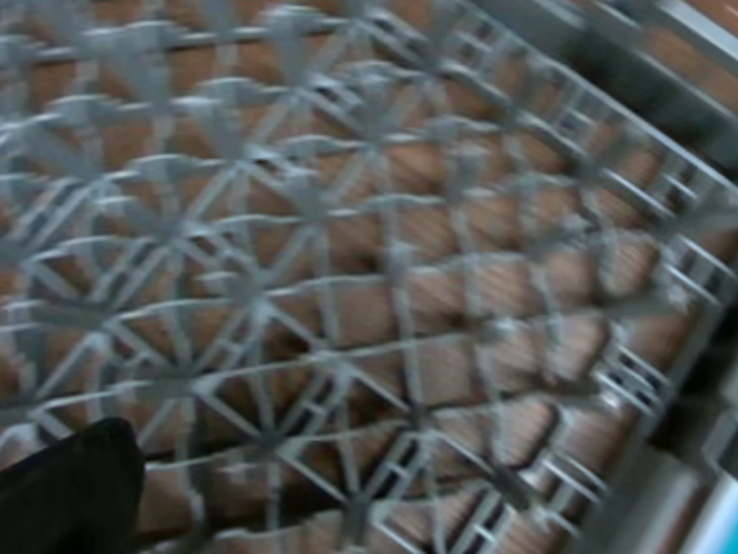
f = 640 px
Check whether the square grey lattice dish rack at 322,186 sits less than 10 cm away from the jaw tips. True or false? false
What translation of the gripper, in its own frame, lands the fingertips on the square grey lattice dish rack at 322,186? 6.9 cm to the left / 6.0 cm down / 25.3 cm forward
